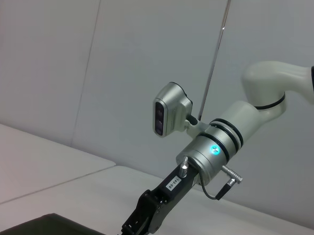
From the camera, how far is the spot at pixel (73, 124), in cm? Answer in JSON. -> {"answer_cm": 100.2}
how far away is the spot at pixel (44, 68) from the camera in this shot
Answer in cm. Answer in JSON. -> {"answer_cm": 103.3}
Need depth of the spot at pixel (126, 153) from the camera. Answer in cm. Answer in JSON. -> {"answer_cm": 94.7}
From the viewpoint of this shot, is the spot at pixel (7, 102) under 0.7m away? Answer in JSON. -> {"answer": false}
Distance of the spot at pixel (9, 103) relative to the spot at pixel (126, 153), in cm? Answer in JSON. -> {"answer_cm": 44.6}
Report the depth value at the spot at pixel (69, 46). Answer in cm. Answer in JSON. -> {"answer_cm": 100.2}
